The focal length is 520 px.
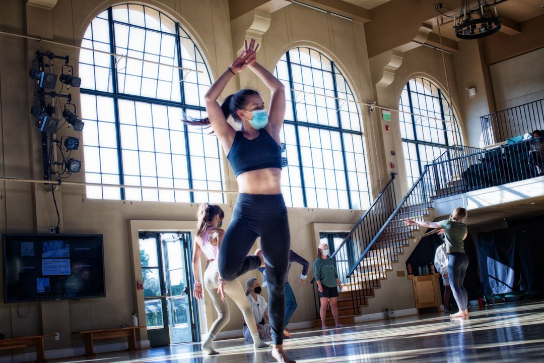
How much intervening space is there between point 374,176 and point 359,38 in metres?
3.62

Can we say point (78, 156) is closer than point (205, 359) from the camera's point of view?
No

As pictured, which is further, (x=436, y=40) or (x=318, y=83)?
(x=436, y=40)

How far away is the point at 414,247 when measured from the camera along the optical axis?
1093 cm

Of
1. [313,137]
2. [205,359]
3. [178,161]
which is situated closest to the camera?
[205,359]

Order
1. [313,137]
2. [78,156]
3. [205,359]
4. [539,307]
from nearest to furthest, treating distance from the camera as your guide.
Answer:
[205,359]
[539,307]
[78,156]
[313,137]

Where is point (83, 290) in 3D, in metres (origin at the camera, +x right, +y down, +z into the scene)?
(-2.69, 1.55, 7.42)

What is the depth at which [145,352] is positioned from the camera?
6602 millimetres

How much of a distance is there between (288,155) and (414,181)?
437cm

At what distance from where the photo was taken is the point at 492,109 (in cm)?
1498

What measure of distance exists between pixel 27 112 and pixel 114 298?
3.02 m

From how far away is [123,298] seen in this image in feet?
25.8

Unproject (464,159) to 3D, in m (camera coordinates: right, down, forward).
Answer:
(5.47, -0.62, 14.75)

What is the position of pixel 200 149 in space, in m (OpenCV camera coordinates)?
(-1.33, -0.60, 9.69)

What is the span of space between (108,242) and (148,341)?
162cm

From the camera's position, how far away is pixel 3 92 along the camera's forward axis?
24.3 feet

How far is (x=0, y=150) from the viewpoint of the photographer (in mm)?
7195

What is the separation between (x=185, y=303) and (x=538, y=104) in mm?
11128

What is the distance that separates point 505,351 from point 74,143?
21.9ft

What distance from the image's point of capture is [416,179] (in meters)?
13.8

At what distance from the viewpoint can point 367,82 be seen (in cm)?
1298

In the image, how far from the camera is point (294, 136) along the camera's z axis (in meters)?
11.2
